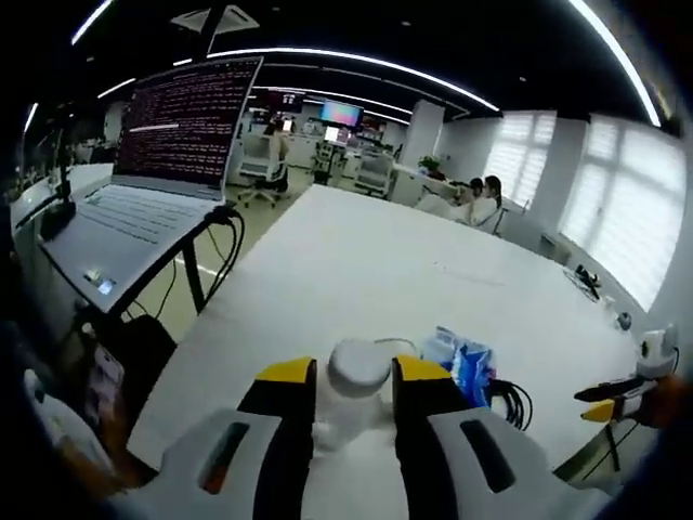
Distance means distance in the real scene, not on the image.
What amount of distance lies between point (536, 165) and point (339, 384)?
4121 millimetres

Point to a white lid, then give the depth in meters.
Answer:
(357, 372), 0.096 meters

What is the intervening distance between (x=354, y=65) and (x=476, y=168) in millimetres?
3657

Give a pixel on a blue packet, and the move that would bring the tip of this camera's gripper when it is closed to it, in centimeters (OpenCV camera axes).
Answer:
(468, 365), offset (17.7, 11.3, 16.6)

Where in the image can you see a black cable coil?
[515, 401]

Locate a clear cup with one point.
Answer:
[397, 347]

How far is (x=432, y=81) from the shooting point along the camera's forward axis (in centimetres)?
378.9

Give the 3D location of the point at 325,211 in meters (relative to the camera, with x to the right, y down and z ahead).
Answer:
(-0.099, -0.163, 0.787)

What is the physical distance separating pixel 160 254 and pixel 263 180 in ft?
9.758

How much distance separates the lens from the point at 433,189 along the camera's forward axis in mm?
3216

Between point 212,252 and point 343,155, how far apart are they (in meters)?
2.486

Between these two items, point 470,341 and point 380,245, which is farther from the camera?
point 380,245

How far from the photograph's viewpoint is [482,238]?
1.032 meters

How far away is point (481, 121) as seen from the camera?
4267 millimetres

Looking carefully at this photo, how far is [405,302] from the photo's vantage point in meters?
0.452

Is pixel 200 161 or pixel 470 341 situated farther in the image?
pixel 470 341

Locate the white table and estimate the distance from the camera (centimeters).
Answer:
(357, 261), 54.7 centimeters

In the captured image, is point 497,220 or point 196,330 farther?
point 497,220

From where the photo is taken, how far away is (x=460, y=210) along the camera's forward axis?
2233 millimetres

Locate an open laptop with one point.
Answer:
(164, 164)

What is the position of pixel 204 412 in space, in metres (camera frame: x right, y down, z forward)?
(-0.171, 0.176, 0.175)

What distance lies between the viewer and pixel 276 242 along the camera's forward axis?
1.757 feet

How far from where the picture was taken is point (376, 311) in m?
0.410
